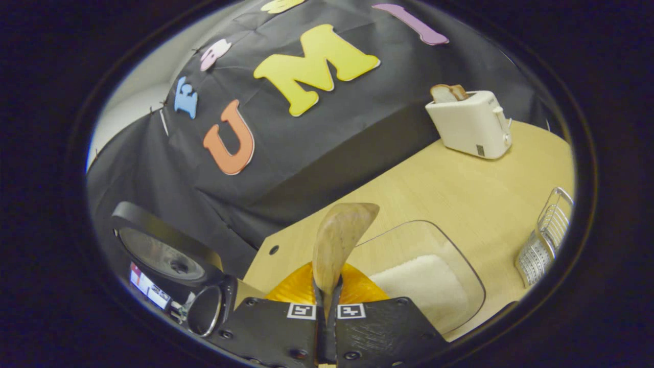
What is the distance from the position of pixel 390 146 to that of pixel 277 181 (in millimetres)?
456

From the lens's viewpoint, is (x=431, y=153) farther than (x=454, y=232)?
Yes

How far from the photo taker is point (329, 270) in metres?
0.096

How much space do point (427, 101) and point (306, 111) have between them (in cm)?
40.2

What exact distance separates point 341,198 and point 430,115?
1.587ft

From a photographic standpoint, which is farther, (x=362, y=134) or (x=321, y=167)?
(x=321, y=167)

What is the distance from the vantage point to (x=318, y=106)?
46.9 centimetres

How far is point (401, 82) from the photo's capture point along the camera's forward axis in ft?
1.154

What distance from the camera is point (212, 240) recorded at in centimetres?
80.7

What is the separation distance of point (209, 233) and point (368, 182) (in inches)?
35.96

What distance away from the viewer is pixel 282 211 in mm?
781

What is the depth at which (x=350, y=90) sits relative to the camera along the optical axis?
16.25 inches

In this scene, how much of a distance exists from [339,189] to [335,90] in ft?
1.358

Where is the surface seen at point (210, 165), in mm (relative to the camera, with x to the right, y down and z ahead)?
(-584, -197, 702)

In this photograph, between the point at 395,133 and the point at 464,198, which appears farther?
the point at 395,133

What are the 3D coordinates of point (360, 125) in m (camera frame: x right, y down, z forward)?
(0.113, -0.263, 0.480)

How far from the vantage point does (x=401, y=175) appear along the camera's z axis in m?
0.494

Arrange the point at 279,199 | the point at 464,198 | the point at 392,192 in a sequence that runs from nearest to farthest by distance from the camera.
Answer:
the point at 464,198, the point at 392,192, the point at 279,199

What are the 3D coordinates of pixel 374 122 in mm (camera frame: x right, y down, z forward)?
(155, -274, 463)

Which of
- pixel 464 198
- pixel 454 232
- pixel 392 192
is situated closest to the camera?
pixel 454 232

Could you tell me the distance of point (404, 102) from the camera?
39.7cm

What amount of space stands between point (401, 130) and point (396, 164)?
0.145 metres

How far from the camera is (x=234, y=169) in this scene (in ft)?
2.255
